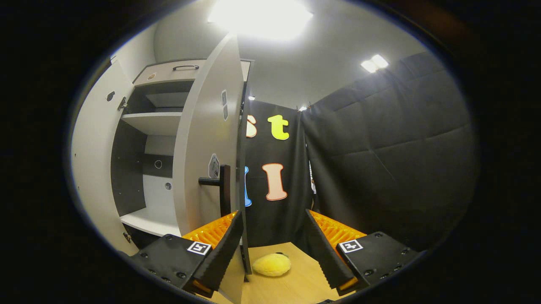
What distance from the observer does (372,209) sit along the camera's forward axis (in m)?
0.53

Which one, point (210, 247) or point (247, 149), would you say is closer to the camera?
point (210, 247)

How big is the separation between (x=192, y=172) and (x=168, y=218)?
55.8 cm

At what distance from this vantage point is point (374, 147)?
0.58 m

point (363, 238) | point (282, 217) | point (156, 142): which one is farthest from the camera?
point (282, 217)

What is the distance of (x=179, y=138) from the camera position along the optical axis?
0.12 m

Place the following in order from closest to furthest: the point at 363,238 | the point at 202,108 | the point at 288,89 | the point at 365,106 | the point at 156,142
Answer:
the point at 363,238 < the point at 202,108 < the point at 156,142 < the point at 365,106 < the point at 288,89

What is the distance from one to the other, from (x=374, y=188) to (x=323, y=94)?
45.74 inches

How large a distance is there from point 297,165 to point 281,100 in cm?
73.7

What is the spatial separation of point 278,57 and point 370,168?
1585 millimetres

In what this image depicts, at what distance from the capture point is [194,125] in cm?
13.1

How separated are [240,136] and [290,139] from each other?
2.543ft

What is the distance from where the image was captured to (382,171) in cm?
52.3

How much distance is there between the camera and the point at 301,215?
3.070ft

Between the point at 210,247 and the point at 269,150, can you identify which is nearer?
the point at 210,247

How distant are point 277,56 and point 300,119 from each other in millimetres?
972

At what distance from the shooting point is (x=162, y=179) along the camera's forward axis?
451mm

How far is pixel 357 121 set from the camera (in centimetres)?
68.3

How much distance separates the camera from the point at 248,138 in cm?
91.3

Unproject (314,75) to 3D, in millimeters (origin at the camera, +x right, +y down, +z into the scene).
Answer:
(514, -1069, 1274)

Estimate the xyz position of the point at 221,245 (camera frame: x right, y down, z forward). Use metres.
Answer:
(-0.037, 0.077, 0.073)

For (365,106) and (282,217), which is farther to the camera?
(282,217)

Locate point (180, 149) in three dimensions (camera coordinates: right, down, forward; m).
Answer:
(-0.092, -0.006, 0.114)
